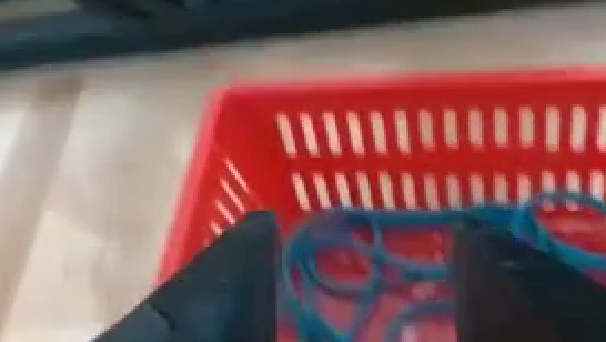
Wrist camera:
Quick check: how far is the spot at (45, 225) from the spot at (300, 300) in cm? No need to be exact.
11
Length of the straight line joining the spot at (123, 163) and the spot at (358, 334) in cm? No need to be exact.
12
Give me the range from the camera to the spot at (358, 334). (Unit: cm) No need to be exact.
21
